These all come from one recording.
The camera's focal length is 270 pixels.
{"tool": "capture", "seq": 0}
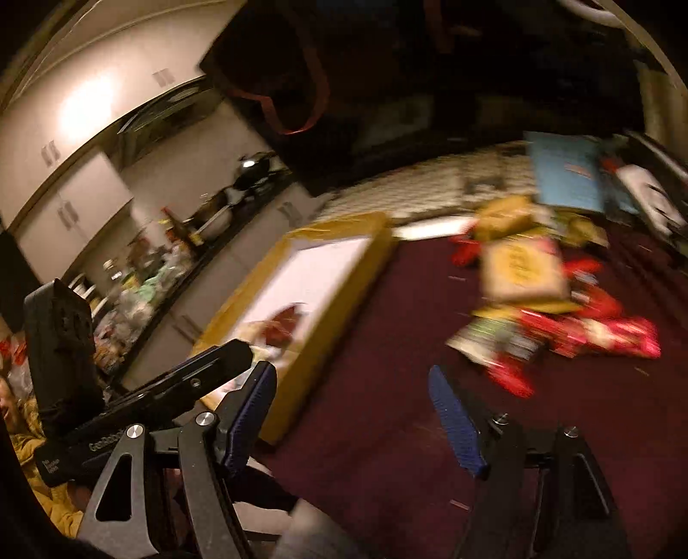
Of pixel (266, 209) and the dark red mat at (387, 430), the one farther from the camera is pixel (266, 209).
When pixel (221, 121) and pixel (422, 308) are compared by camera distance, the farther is pixel (221, 121).
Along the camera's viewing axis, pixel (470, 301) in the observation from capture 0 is 22.6 cm out.
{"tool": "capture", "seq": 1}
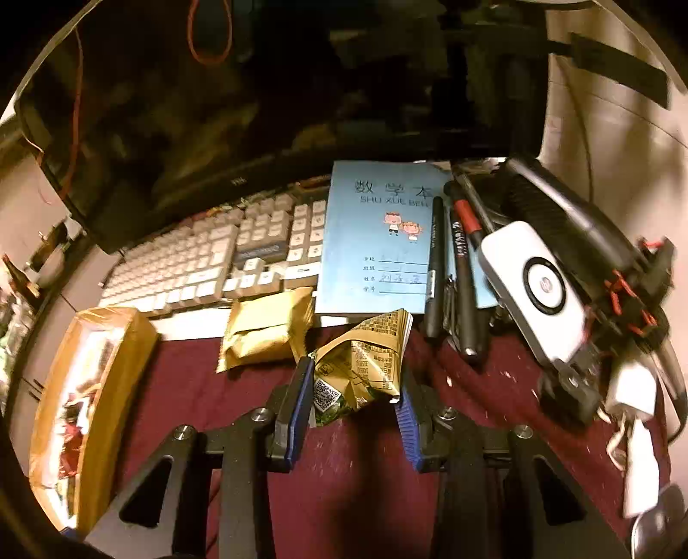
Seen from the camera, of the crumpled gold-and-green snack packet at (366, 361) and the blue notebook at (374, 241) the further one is the blue notebook.
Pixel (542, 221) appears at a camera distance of 14.3 cm.
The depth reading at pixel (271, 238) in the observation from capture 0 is 125.0 cm.
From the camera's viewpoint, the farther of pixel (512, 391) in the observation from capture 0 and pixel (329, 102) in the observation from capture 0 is pixel (329, 102) in the observation from capture 0.
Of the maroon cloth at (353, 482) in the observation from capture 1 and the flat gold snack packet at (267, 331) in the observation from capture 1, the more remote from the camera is the flat gold snack packet.
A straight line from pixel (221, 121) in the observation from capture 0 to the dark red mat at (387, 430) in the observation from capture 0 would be 211.1 cm long.
